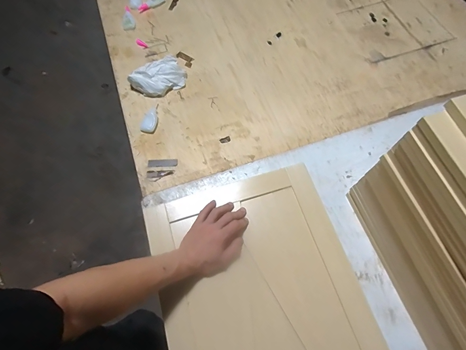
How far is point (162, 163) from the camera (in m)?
0.705
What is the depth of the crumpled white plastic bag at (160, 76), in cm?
79.9
